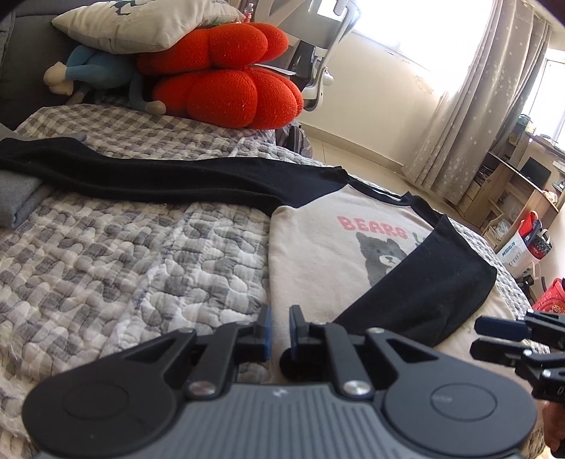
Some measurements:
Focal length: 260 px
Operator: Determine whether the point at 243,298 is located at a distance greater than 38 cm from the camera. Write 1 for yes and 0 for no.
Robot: 0
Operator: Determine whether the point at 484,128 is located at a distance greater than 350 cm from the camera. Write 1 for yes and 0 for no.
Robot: 0
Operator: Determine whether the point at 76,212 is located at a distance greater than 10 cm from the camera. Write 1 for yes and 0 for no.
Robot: 1
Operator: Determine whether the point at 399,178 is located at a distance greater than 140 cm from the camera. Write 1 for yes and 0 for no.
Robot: 1
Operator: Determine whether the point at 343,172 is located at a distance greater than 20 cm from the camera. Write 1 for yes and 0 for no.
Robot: 1
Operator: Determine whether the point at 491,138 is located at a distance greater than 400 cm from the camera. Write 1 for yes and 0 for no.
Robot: 0
